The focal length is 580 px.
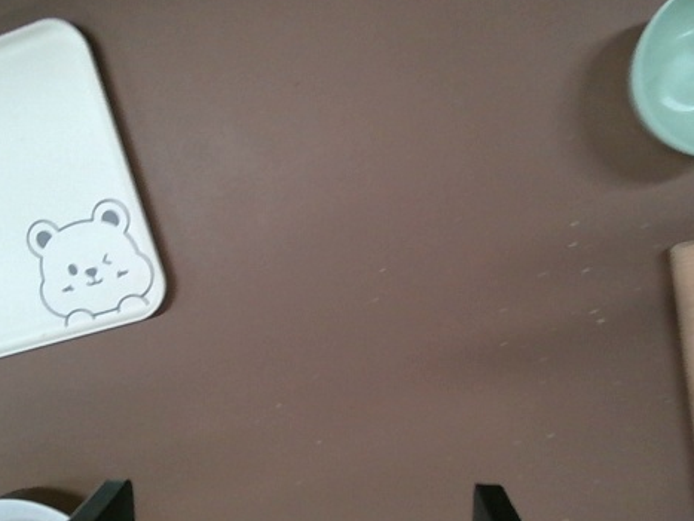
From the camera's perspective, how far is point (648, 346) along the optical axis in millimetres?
473

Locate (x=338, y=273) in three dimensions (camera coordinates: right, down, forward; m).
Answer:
(-0.008, 0.012, 0.503)

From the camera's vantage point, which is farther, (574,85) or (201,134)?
(201,134)

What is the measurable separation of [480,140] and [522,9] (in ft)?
0.339

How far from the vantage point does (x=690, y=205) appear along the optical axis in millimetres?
456

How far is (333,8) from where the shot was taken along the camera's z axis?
18.76 inches

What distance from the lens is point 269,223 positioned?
50.6 cm

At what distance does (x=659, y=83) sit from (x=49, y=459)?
64.4 cm

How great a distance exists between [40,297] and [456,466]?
42.0 cm

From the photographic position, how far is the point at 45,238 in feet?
1.751

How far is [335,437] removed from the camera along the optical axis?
1.715ft

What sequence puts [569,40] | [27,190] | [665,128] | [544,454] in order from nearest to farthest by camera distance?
[665,128]
[569,40]
[544,454]
[27,190]

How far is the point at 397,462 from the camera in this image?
1.698ft

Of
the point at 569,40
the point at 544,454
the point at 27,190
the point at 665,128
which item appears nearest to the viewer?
the point at 665,128

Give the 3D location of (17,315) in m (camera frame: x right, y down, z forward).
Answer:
(-0.318, 0.053, 0.548)

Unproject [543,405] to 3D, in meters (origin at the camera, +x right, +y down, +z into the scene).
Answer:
(0.170, 0.127, 0.492)

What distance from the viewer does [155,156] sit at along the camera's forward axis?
0.513m

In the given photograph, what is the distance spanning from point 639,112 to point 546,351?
0.660 feet

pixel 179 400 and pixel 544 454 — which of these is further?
pixel 179 400

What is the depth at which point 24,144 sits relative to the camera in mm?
525

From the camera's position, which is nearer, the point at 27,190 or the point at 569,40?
the point at 569,40

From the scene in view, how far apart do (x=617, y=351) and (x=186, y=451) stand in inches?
15.88

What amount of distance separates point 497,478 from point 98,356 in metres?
0.389
